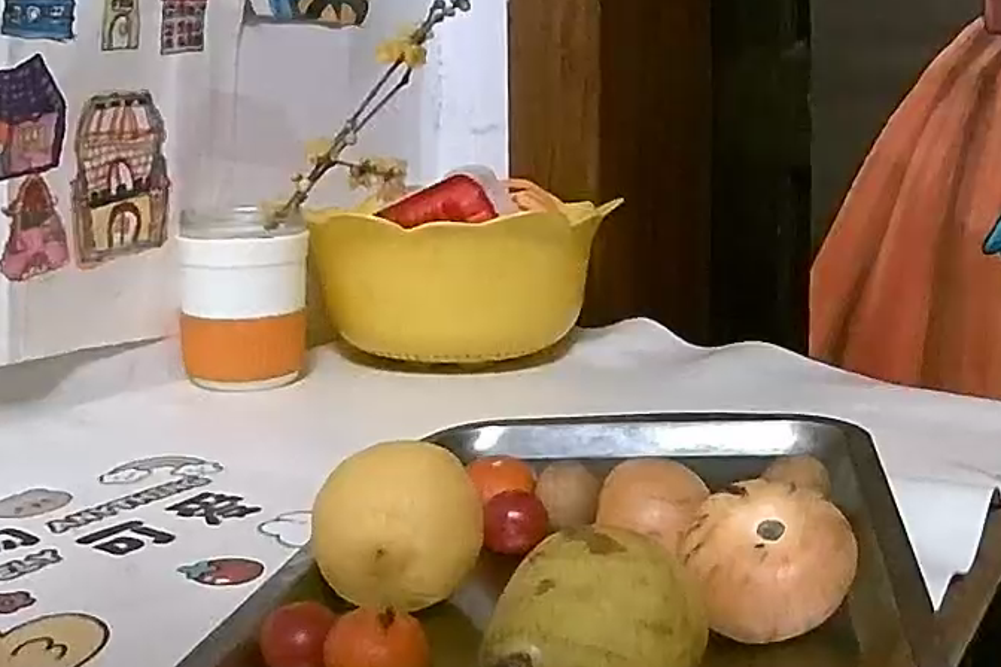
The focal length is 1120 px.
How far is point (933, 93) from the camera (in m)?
0.856
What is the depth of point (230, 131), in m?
0.712
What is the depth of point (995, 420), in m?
0.599
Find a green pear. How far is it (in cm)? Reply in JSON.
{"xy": [587, 630], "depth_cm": 24.8}
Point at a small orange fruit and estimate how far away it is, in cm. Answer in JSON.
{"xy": [379, 657], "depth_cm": 29.0}
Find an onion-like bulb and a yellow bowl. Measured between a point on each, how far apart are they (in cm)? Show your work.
Onion-like bulb: pixel (770, 559), depth: about 30.6 cm
Yellow bowl: pixel (458, 292), depth: about 67.7 cm
Difference across the image: about 15.4 cm
Depth difference = 67.7 - 30.6 = 37.1 cm
Total distance = sqrt(difference across the image^2 + depth difference^2) = sqrt(15.4^2 + 37.1^2) = 40.2 cm
